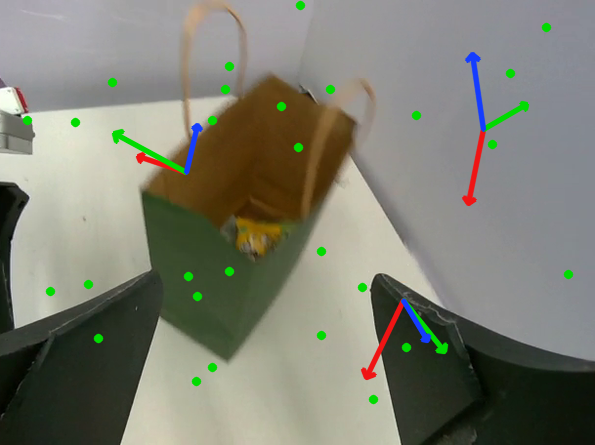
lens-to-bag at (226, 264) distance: 12.3 inches.
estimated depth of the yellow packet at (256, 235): 21.8 inches.
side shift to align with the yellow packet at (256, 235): 1.3 inches to the left.
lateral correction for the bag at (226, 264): Left.
